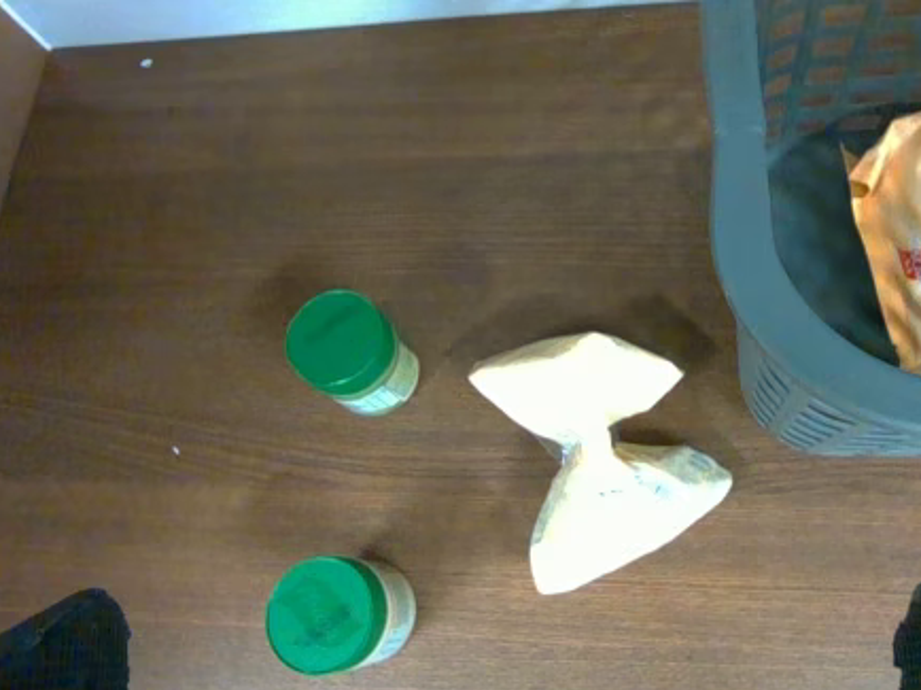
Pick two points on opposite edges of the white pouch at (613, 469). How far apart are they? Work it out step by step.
True size ≈ 14.5 cm
Endpoints: (571, 336), (641, 554)
Size in the image = √((641 - 571)² + (554 - 336)²) = 229 px
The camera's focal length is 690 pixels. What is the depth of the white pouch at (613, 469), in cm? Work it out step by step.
Depth = focal length · true size / size in the image = 690 · 14.5 / 229 = 43.7 cm
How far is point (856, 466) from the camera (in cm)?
46.2
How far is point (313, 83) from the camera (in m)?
0.616
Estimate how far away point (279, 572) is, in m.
0.491
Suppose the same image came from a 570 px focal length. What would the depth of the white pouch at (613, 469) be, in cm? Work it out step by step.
Depth = focal length · true size / size in the image = 570 · 14.5 / 229 = 36.1 cm
